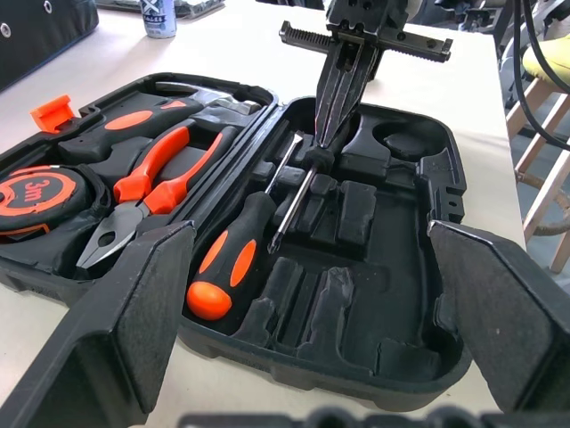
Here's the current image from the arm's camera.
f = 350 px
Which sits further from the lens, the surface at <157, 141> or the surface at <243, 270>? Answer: surface at <157, 141>
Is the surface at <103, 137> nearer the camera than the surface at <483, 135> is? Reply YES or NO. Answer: YES
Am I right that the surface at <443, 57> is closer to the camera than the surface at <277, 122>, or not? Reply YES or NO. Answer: YES
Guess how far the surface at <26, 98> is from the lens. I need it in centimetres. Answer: 36.7
